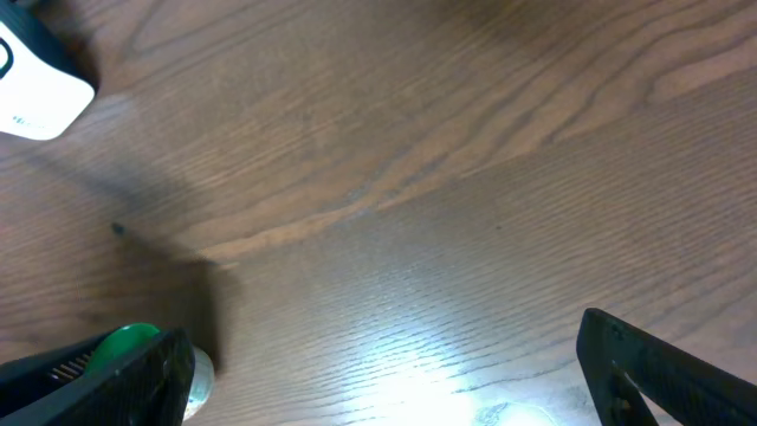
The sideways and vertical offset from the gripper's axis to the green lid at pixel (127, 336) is 203 millimeters to the left and 151 millimeters down.
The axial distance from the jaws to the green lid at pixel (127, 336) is 167 millimeters.
